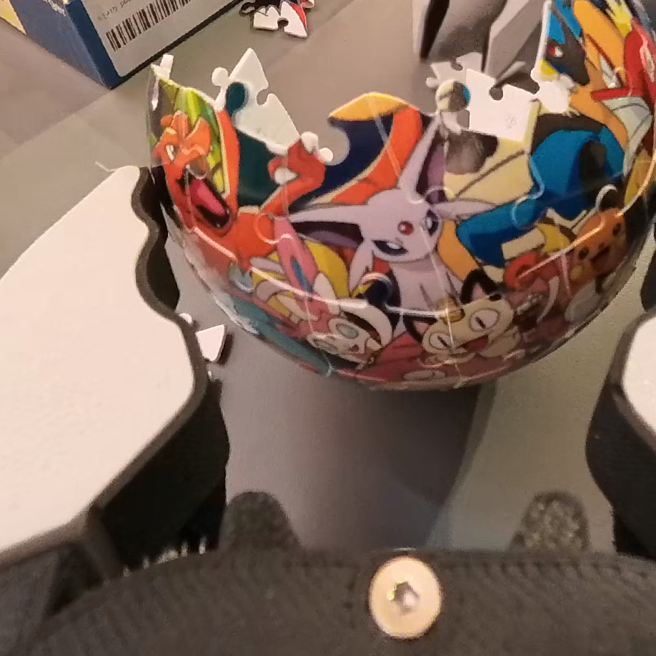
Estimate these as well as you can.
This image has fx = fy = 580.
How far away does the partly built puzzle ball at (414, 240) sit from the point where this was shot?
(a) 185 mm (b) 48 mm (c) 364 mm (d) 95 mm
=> (d)
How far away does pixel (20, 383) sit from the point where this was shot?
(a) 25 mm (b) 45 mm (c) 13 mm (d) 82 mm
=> (d)
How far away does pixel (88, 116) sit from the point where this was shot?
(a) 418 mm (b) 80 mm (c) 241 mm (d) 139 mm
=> (c)
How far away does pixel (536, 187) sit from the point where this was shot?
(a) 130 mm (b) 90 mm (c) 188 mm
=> (b)
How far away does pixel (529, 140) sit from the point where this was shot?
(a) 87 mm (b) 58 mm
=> (a)
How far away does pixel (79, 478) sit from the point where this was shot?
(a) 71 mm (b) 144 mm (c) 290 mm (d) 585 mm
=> (a)
